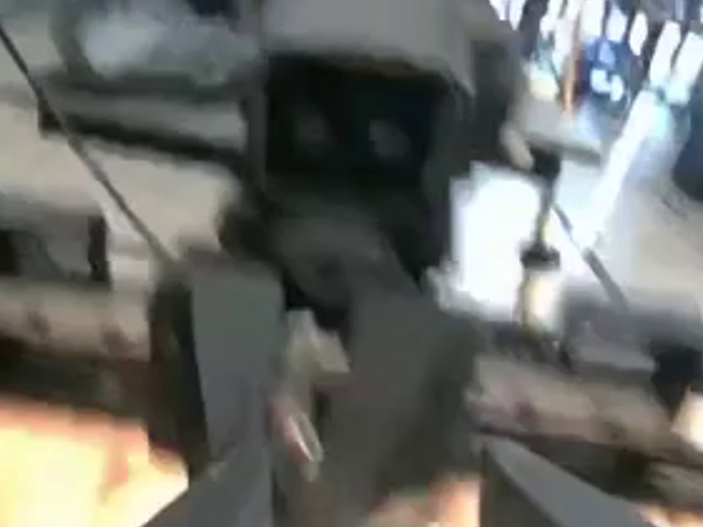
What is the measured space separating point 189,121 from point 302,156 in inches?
35.15

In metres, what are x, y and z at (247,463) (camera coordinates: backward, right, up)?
(-0.095, -0.012, -0.024)

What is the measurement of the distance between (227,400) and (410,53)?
0.298 ft

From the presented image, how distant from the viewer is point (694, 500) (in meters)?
0.628

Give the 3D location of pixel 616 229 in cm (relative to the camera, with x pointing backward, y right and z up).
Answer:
(-429.4, 134.9, 16.4)

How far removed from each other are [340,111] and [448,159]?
1.16 inches

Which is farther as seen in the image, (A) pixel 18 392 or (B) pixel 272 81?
(A) pixel 18 392

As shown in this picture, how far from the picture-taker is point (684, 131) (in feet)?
16.758

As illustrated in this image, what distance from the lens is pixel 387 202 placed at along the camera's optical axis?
215mm

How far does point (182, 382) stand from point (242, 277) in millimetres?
29

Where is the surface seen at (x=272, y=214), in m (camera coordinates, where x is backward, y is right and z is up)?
(-0.212, -0.021, 0.012)

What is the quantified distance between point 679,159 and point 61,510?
5.185 meters

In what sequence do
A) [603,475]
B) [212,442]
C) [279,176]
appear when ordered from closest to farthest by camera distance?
[212,442] → [279,176] → [603,475]

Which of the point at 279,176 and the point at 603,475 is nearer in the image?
the point at 279,176

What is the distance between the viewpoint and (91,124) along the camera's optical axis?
103.8 centimetres

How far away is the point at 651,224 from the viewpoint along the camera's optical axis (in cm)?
452.3

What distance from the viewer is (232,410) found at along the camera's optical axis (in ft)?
0.544

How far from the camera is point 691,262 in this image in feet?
13.428

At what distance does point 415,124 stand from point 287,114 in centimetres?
3.2

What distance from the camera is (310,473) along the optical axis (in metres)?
0.151

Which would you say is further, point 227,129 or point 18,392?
point 227,129

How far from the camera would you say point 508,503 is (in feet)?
0.299

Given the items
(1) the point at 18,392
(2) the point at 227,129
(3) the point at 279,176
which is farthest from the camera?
(2) the point at 227,129
